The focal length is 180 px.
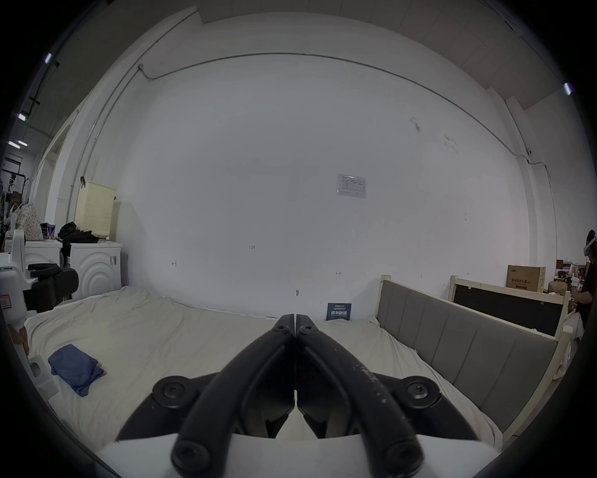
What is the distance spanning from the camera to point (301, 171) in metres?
1.21

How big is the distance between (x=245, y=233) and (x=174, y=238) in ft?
1.96

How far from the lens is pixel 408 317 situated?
2.401 ft

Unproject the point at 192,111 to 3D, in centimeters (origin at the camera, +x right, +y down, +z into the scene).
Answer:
(-101.2, -122.1, 118.6)

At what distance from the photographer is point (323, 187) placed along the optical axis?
3.983 ft

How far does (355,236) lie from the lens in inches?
47.70

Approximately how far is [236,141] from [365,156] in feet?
3.35

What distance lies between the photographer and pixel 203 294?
1148mm

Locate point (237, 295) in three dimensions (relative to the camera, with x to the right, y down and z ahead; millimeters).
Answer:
(-436, 394, 1159)

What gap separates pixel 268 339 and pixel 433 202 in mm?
1726

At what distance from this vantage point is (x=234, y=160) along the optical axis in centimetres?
119.2

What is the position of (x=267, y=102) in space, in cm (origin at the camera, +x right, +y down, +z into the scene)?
(-27.4, -118.8, 121.9)

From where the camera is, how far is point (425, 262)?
4.024ft

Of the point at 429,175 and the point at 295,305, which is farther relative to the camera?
the point at 429,175

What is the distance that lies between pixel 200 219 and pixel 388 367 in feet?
4.68

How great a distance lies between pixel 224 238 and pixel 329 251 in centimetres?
73.8

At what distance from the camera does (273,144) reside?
1208 mm

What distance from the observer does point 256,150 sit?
120.1 centimetres

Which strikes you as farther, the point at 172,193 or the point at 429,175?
the point at 429,175

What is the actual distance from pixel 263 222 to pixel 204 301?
0.73m
